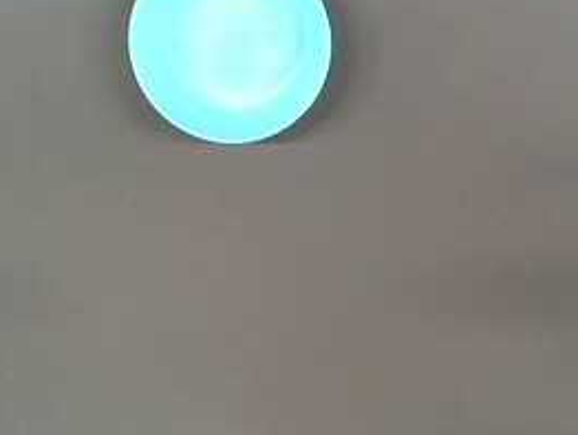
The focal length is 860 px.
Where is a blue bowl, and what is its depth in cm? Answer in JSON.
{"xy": [228, 25], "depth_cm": 54.3}
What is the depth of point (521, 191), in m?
0.583
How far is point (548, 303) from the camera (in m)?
0.605
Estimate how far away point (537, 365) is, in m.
0.618
